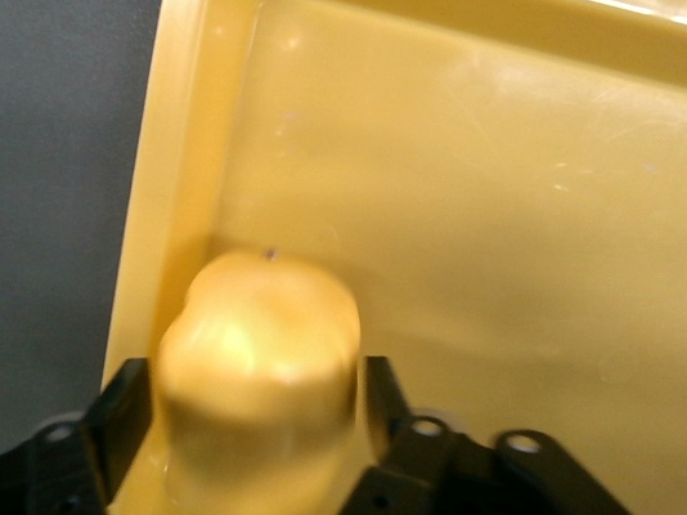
Operator: how far away is the yellow-orange potato from the camera in this shot
Report lengths in centimetres. Answer in JSON.
Robot: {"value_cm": 14.1}
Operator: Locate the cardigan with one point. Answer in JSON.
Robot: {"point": null}
